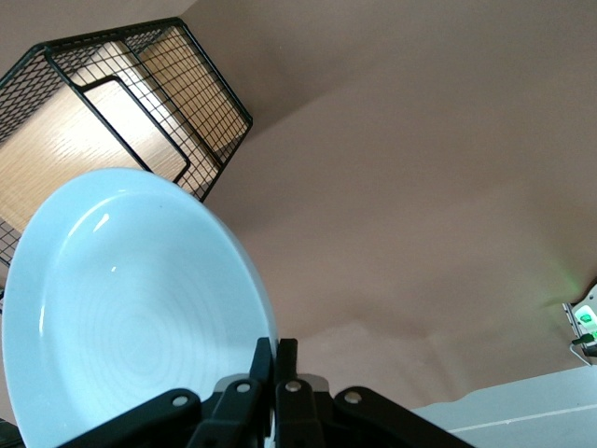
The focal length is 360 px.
From the camera's point of view, is the spot at pixel (208, 272) more than 200 millimeters away?
No.
Find the distance between the spot at pixel (131, 159) and the spot at pixel (274, 62). (in millimetres)
215 millimeters.
Distance from camera: which is greater, the spot at pixel (131, 159) or the spot at pixel (466, 153)?
The spot at pixel (466, 153).
Measure the spot at pixel (208, 272) to the spot at pixel (381, 170), straight line. (in millimetres)
414 millimeters.
Would you say the spot at pixel (274, 62) or the spot at pixel (381, 170) is farther from the camera?
The spot at pixel (381, 170).
Could you estimate how far the spot at pixel (558, 183) is from the camera? (in millimetres)
506 millimeters.
